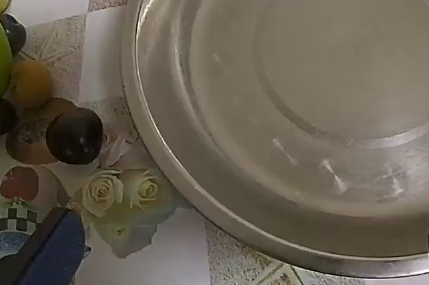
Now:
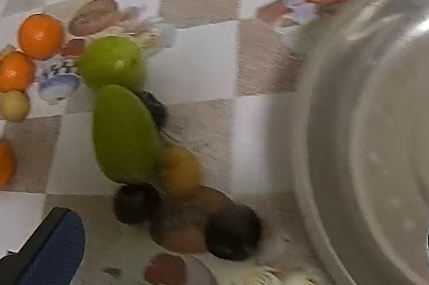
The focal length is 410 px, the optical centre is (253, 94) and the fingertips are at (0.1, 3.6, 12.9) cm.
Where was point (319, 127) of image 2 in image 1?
[152, 26]
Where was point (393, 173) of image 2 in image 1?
[236, 73]
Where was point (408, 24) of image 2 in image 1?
out of view
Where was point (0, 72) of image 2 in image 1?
out of view
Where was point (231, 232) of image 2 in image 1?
[71, 135]
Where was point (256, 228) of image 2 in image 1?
[96, 130]
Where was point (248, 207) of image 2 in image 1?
[91, 111]
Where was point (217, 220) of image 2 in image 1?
[57, 123]
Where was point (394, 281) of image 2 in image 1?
[236, 177]
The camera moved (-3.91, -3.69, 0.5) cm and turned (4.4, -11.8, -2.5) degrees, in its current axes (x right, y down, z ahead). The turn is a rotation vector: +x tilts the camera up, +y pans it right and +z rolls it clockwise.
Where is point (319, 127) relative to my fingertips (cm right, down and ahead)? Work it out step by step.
Match in image 1: (152, 26)
Lens distortion: small
With the camera's turn undone = (152, 26) rotated by (-4.4, 11.8, 2.5) degrees = (241, 57)
Shift in x = 241 - 319 = -78 px
Pixels from centre = 241 - 253 = -12 px
Depth = (focal length × move right - pixels from centre × move ahead) / shift = (410 × (-3.91) - (-12) × 0.5) / (-78) = (-1603.1 - (-6)) / (-78) = -1597.1 / (-78) = 20.5 cm
Right of the camera = (x - centre x) × depth / focal length = (319 - 253) × 20.5 / 410 = 3.3 cm
Down from the camera = (y - centre y) × depth / focal length = (127 - 94) × 20.5 / 410 = 1.6 cm
From the fingertips = (right, down, depth) - fingertips = (3.3, 1.6, 20.5) - (0.1, 3.6, 12.9) = (3.2, -2.0, 7.6) cm
Is that point where the fingertips would close? no
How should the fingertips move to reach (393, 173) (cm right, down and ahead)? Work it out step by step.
Match in image 1: (236, 73)
Lens distortion: too large to triangulate
Estimated depth ≈ 20.3 cm
Right of the camera ≈ 7.3 cm
Down from the camera ≈ 4.1 cm
From the fingertips = (right, down, depth) - fingertips = (7.3, 4.1, 20.3) - (0.1, 3.6, 12.9) = (7.2, 0.5, 7.4) cm
Is that point where the fingertips would close? no
